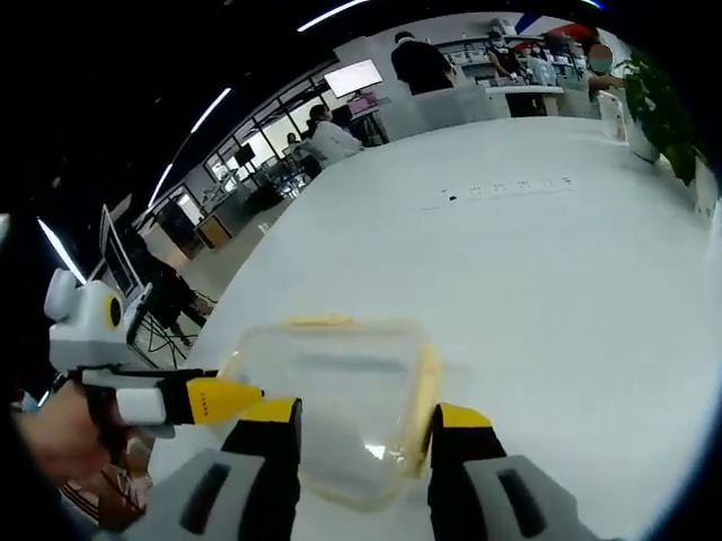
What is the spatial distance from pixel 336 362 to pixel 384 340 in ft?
0.141

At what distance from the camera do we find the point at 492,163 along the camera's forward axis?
1.222 ft

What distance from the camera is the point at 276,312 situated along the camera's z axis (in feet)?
1.107

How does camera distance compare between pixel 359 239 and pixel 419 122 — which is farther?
pixel 419 122

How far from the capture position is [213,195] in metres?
4.098

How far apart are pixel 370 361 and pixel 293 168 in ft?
16.933

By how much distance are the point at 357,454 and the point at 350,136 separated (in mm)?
2348

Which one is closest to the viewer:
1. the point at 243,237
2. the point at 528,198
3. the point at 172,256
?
the point at 528,198

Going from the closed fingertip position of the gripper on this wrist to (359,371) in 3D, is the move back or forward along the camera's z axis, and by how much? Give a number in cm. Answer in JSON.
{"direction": "forward", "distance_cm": 4.6}

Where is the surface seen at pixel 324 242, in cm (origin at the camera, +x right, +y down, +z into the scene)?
(-6.9, -8.0, 42.3)

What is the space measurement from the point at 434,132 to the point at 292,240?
2.188ft

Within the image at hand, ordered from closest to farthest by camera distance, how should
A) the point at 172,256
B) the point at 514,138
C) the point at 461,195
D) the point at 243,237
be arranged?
the point at 461,195 → the point at 514,138 → the point at 243,237 → the point at 172,256

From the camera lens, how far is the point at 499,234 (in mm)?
246

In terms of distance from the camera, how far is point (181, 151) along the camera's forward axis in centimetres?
351.1

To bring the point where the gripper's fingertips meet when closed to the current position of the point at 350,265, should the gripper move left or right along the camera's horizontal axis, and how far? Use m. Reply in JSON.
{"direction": "left", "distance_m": 0.028}

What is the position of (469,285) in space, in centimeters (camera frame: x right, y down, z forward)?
(10.8, -0.1, 22.1)

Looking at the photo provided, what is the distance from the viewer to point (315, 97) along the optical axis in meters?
3.748

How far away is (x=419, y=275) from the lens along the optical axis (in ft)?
0.859

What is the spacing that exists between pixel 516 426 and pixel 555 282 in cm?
13.8

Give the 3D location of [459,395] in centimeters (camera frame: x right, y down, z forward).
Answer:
(7.4, 8.2, 15.6)

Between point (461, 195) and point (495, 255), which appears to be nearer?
point (495, 255)

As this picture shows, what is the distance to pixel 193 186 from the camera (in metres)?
4.334

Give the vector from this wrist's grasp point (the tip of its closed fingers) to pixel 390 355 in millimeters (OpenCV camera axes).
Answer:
(10, -4, 44)

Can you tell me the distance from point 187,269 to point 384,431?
605.2 cm

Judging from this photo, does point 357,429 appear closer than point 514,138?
Yes

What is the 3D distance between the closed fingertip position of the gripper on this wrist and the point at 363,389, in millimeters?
42

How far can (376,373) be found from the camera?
6.58 inches
